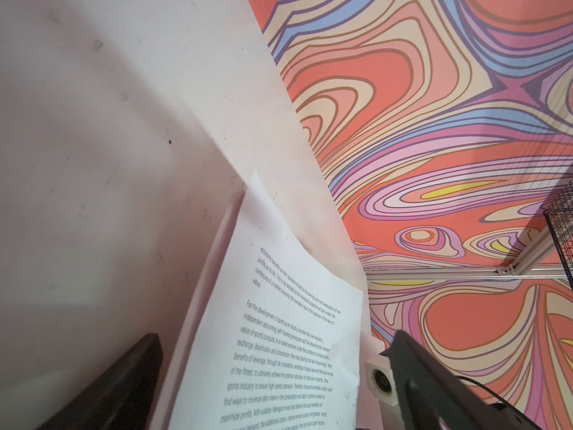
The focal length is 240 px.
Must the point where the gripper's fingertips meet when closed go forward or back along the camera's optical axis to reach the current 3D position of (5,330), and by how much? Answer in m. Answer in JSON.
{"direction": "back", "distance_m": 0.035}

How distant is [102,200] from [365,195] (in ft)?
1.758

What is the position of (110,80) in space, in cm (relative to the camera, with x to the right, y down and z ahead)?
(-7.2, -5.1, 9.3)

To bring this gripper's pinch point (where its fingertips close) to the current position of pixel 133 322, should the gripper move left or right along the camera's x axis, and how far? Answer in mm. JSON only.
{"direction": "left", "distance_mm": 54}

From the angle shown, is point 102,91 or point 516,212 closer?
point 102,91

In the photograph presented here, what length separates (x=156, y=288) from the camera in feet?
0.337

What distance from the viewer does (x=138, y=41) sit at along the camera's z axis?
0.107 metres

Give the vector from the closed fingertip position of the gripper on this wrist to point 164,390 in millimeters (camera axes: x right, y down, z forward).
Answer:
(-44, 18, 3)

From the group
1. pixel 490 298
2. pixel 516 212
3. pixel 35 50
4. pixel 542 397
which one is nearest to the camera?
pixel 35 50

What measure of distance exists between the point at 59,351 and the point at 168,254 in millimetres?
48

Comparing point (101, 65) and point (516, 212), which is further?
point (516, 212)

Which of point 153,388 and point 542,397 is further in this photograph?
point 542,397

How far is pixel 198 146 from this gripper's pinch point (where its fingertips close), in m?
0.107

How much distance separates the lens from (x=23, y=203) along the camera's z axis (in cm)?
6.5

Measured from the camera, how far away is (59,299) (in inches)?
2.80

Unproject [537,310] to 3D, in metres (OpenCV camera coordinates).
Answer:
(0.740, 0.264, 0.761)

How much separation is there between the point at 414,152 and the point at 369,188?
0.375 ft

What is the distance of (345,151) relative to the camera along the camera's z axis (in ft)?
1.466

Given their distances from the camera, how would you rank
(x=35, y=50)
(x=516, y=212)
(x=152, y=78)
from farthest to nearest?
(x=516, y=212) → (x=152, y=78) → (x=35, y=50)

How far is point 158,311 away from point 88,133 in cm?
7.2

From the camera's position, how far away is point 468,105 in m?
0.369

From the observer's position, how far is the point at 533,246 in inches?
26.59

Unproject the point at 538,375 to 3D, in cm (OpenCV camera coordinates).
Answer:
(68.0, 40.8, 70.0)

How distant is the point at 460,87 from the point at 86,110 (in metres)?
0.428

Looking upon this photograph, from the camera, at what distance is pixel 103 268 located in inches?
3.29

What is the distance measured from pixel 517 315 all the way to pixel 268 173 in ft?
3.121

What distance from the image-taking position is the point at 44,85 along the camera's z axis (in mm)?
73
